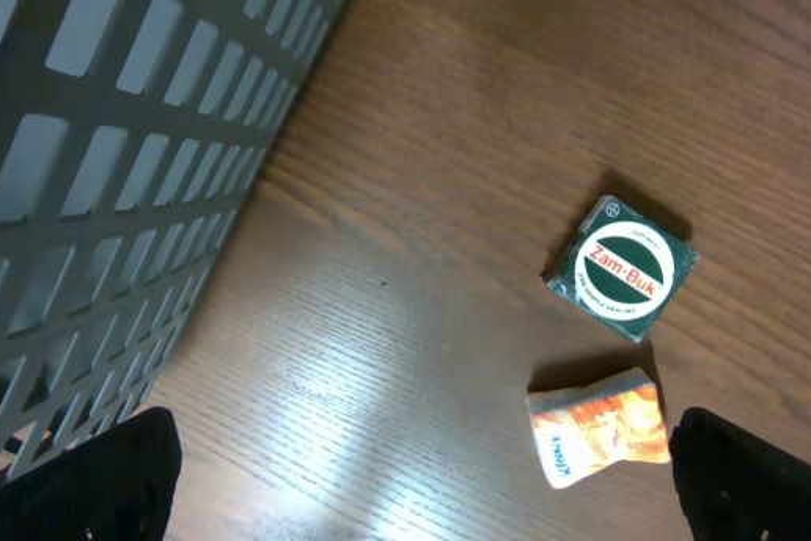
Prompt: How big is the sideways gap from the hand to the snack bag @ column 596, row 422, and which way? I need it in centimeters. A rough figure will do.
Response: About 10 centimeters right.

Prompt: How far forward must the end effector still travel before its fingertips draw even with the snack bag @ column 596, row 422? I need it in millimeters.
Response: 148 millimeters along the approach axis.

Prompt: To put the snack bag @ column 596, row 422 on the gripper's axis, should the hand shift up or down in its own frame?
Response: You'd move down.

